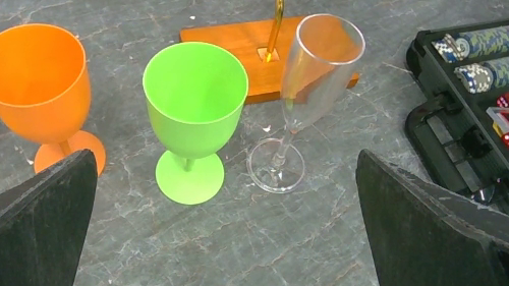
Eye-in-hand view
Is the breadth of the green cup at pixel [196, 79] smaller than 100 mm? (Y/N)
Y
What's the depth to the orange cup at pixel [32, 60], in millimetres?
The range from the camera to the orange cup at pixel [32, 60] is 385 mm.
